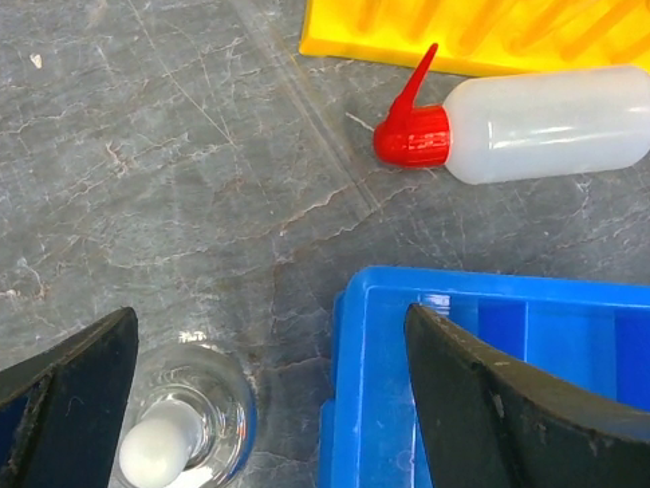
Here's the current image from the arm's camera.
the yellow test-tube rack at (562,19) forward offset from fingertips along the tool axis: 0.20 m.
lateral correction for the blue divided bin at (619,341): 0.20 m right.
the yellow test-tube rack left-right relation to gripper: Right.
the red cap side relative to gripper (left/right): Right.
the blue divided bin observed depth: 0.30 m.
